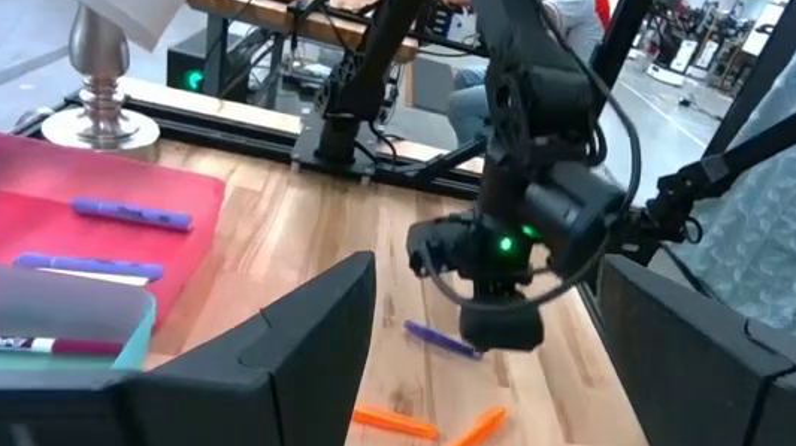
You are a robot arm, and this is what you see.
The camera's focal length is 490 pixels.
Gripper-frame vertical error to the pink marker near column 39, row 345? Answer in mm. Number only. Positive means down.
183
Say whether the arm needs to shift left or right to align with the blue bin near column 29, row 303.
left
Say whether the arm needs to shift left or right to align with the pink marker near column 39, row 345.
left
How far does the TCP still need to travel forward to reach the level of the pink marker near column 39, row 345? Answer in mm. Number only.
214
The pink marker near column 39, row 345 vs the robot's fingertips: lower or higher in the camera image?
lower
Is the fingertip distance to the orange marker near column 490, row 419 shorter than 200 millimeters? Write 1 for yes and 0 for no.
0
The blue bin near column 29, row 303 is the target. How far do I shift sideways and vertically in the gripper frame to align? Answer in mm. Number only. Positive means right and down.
-341, 152
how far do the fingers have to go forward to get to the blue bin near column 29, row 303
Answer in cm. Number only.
22.4
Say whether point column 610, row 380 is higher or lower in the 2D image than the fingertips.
lower
